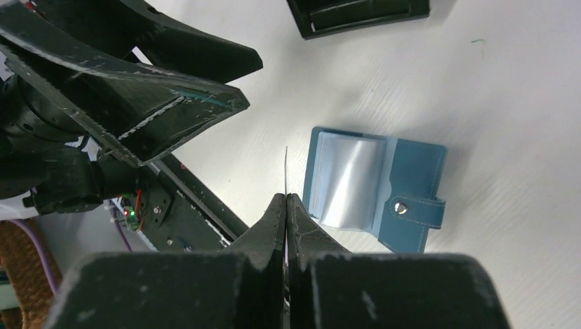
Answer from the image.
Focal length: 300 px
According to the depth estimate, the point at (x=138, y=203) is 48.3 cm from the camera.
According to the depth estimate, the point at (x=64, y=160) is 37.8 cm from the camera.
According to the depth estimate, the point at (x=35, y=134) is 21.2 cm from the camera.
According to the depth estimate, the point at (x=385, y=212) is 28.8 cm from the camera.
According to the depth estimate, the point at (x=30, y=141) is 22.0 cm from the camera.
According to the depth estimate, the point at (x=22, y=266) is 59.5 cm from the camera.
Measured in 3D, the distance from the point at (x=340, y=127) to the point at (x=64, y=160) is 35.0 cm.
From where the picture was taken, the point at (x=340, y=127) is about 32.2 cm away.
